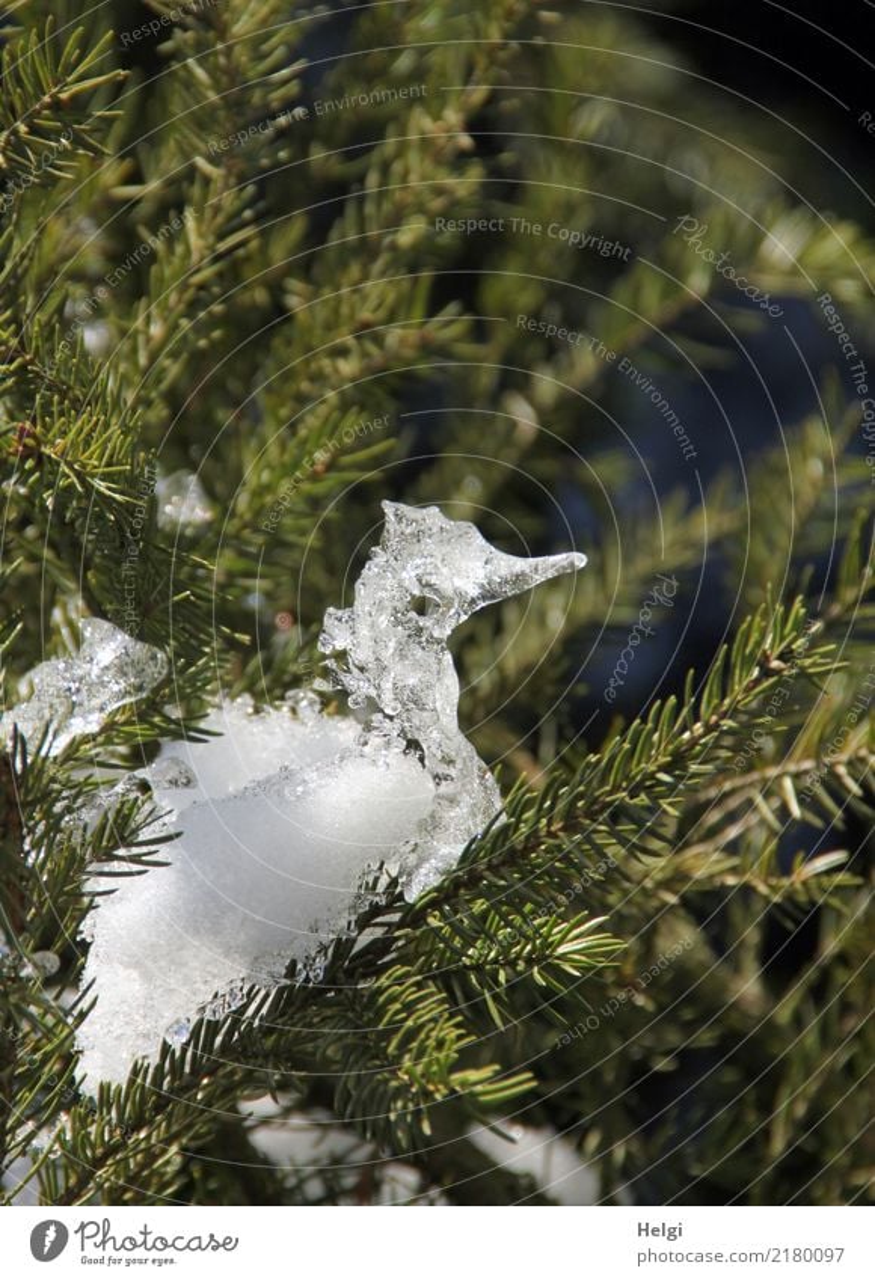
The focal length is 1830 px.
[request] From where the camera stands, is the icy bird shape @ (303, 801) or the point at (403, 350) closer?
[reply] icy bird shape @ (303, 801)
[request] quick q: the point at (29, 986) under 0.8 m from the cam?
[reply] Yes.
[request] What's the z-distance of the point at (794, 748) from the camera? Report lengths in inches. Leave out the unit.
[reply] 15.4
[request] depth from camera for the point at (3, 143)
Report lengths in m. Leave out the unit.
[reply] 0.333
